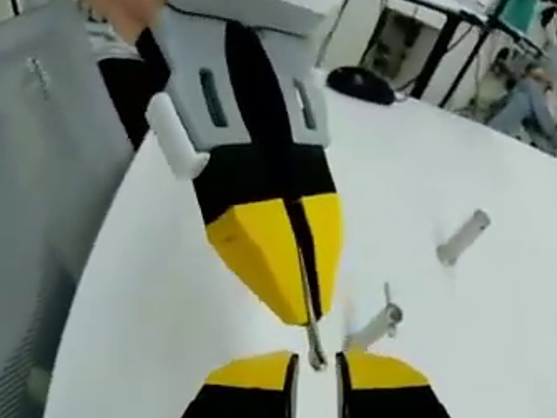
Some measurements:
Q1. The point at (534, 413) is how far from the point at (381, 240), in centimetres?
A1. The distance is about 23.5 centimetres.

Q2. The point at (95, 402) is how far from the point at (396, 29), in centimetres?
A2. The distance is about 260.8 centimetres.

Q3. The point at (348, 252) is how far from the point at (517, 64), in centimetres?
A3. The distance is about 278.2 centimetres.

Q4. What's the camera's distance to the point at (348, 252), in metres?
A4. Estimated at 0.304 metres.

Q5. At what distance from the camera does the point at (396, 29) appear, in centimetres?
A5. Depth: 216.9 centimetres.

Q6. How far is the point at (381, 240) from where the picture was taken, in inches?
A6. About 12.7 inches from the camera.

